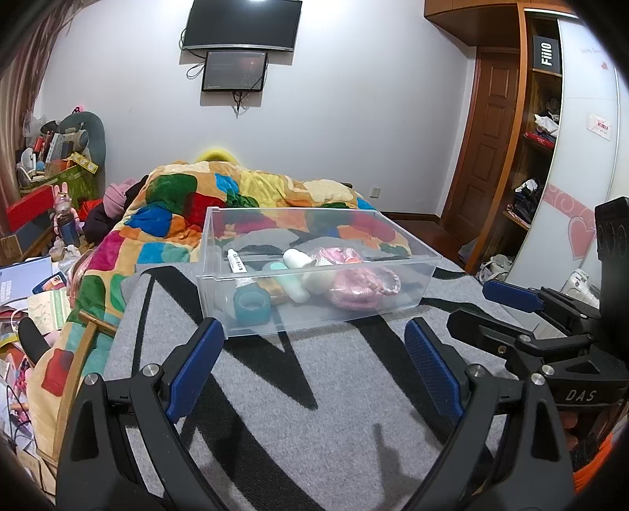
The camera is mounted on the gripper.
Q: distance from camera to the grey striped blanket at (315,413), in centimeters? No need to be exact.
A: roughly 16 cm
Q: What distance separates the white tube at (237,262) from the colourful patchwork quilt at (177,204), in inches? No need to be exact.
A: roughly 17 in
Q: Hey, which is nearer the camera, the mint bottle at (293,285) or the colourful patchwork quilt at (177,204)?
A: the mint bottle
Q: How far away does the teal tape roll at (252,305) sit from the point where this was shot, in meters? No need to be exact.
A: roughly 0.19 m
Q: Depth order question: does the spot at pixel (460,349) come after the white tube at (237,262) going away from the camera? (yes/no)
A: no
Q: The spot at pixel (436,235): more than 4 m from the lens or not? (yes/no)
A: no
